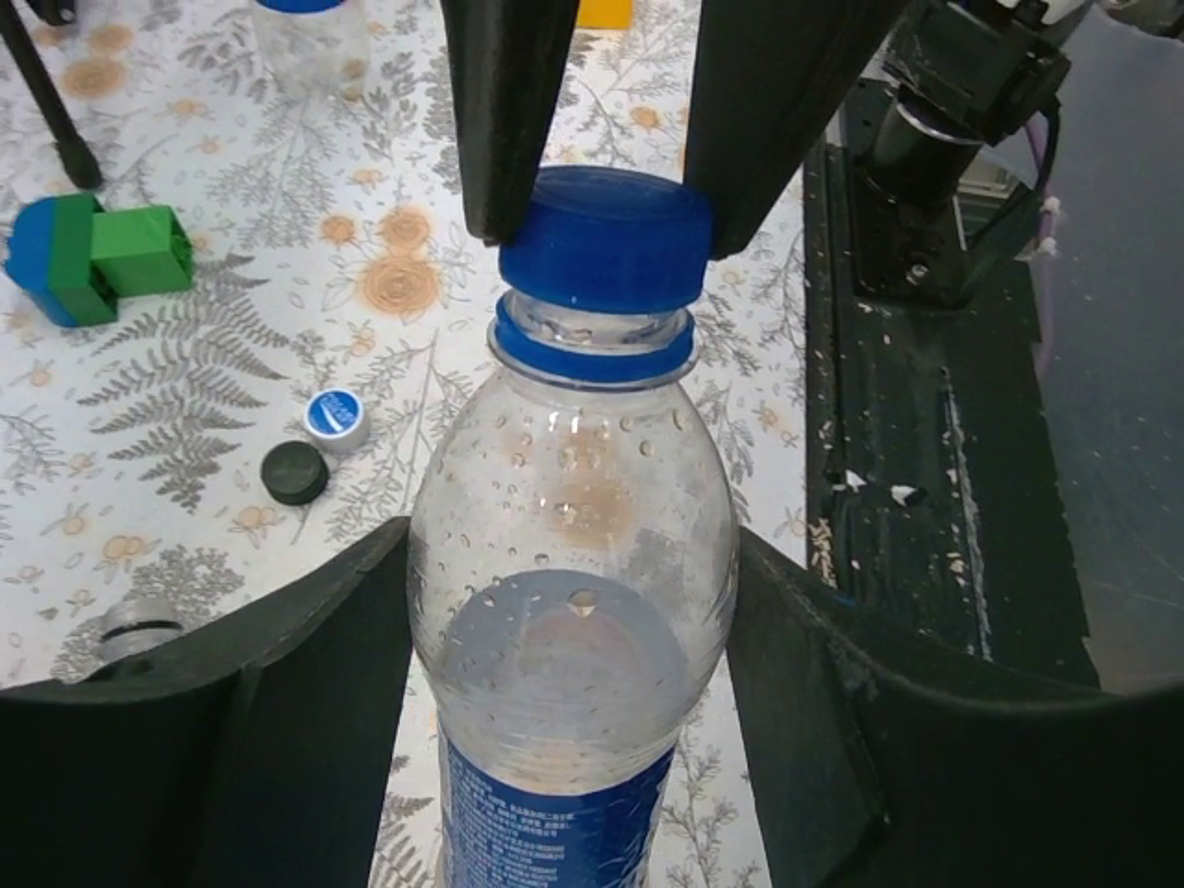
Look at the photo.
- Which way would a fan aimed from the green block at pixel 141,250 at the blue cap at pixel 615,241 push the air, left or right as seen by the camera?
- right
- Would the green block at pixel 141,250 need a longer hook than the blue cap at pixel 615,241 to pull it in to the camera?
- yes
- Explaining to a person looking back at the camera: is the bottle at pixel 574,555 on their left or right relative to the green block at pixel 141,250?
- left
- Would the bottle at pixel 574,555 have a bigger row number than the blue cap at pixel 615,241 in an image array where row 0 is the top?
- yes
